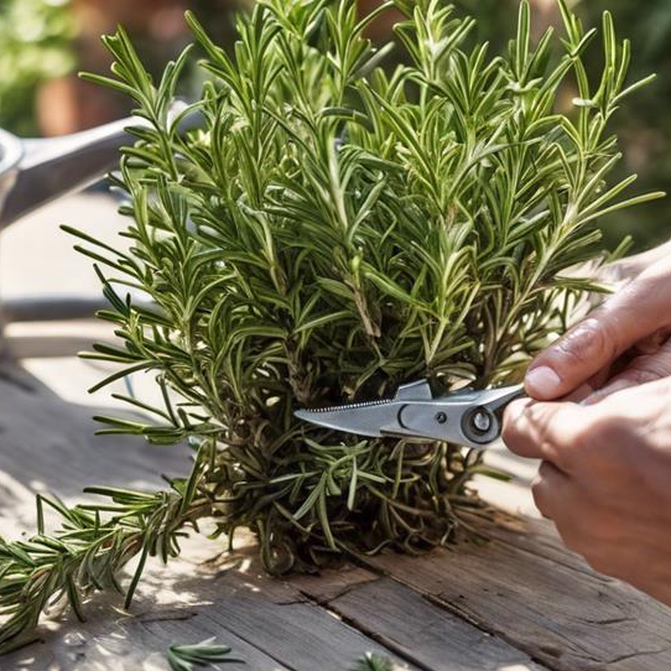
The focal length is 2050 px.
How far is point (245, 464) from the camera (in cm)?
102.2
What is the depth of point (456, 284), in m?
0.979
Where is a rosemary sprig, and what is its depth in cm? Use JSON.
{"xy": [46, 560], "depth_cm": 98.7}
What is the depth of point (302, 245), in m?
0.976
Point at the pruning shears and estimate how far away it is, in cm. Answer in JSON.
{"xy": [422, 416], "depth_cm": 98.6}
